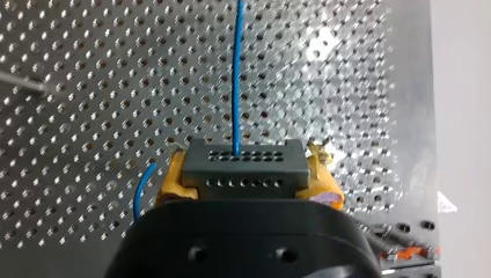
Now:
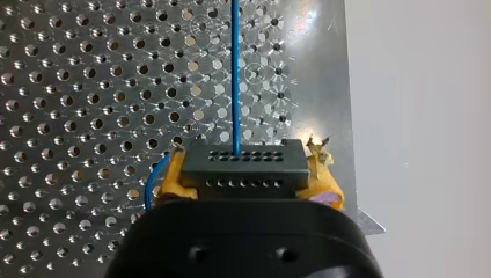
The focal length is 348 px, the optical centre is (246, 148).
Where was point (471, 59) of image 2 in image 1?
out of view
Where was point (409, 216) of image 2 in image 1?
[475, 200]
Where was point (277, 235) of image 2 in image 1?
on the gripper
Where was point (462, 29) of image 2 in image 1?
out of view
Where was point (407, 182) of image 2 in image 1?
[474, 172]
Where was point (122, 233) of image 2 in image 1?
hidden
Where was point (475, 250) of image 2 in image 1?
out of view
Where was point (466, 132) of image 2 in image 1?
out of view
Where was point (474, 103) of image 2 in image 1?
out of view
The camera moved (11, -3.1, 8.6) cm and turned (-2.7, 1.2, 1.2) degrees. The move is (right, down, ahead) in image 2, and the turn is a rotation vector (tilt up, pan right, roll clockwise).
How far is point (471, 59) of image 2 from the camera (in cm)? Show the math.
In image 1: out of view, so can't triangulate
Depth ≈ 34.6 cm
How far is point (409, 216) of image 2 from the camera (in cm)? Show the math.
In image 1: (475, 200)
Lens distortion: small
Without the rotation = (475, 200) rotated by (2.7, -1.2, -1.2) degrees = (464, 178)
Shift in x = 464 − 409 = 55 px
Pixels from centre = 464 − 246 = 218 px
Depth = (focal length × move right − pixels from centre × move ahead) / shift = (348 × 11 − 218 × 8.6) / 55 = (3828 − 1874.8) / 55 = 1953.2 / 55 = 35.5 cm
